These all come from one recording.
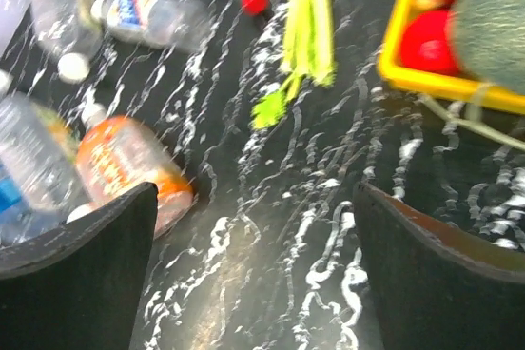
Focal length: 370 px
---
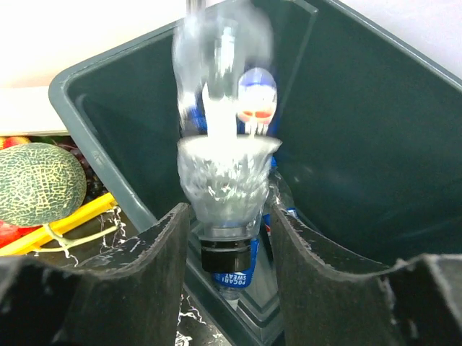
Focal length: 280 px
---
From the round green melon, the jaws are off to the right as seen in the photo.
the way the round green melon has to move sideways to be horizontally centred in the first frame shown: left.
